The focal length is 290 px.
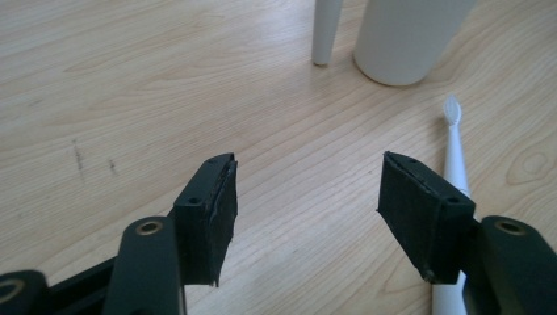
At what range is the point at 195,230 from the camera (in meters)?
0.071

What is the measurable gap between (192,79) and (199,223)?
8.22 inches

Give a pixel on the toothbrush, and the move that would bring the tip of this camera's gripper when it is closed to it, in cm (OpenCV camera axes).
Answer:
[455,163], offset (11.2, -0.4, 8.2)

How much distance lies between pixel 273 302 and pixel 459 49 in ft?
0.925

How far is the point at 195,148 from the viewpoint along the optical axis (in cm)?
21.7

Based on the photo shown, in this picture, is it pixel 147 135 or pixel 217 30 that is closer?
pixel 147 135

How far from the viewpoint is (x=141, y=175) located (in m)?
0.206

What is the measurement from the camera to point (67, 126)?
0.226m

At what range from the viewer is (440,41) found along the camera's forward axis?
21.3 cm

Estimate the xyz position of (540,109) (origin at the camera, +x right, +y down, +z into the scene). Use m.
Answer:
(0.222, -0.041, 0.240)

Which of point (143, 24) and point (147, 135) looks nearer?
point (147, 135)

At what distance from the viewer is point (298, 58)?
0.266m

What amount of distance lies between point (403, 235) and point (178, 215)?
6.6 cm

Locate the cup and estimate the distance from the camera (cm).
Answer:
(406, 40), 21.1 cm

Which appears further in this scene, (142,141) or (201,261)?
(142,141)

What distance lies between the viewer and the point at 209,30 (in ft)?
0.932

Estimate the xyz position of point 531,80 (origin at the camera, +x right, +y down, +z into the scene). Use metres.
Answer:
(0.228, -0.070, 0.256)

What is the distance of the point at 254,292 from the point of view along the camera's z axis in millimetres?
169

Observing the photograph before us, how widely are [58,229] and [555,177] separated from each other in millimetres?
349
